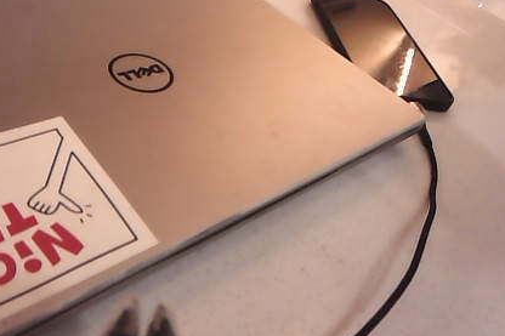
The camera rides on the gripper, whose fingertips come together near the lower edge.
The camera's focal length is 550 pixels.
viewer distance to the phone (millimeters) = 494
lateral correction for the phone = right
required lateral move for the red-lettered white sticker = left
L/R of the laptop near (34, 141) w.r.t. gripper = left
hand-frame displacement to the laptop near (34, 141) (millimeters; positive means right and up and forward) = -72, -66, 162
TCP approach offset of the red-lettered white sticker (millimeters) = 115
